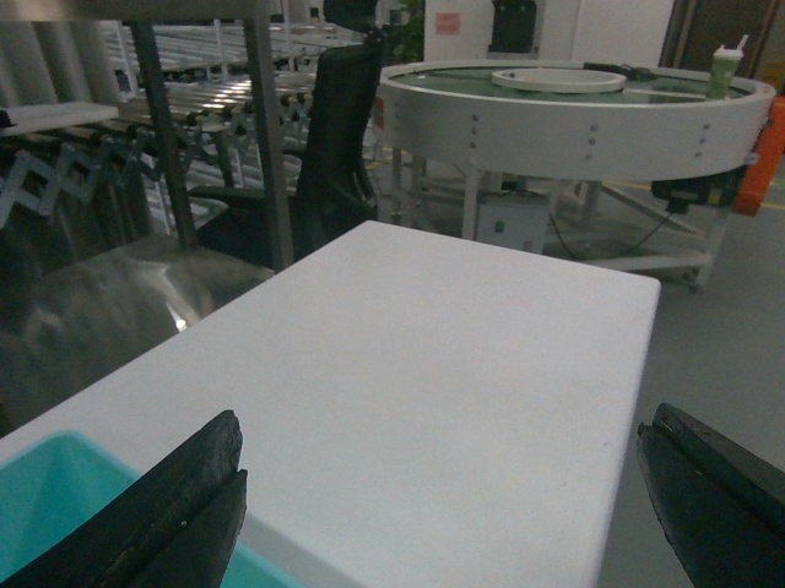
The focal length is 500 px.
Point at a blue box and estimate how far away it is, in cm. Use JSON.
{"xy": [50, 490], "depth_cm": 30.7}
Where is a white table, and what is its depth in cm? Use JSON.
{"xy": [442, 343], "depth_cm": 57.5}
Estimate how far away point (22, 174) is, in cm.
124.5
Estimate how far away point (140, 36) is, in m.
1.145
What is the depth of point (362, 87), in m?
1.371
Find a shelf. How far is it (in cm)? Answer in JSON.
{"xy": [268, 136], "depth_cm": 106.7}
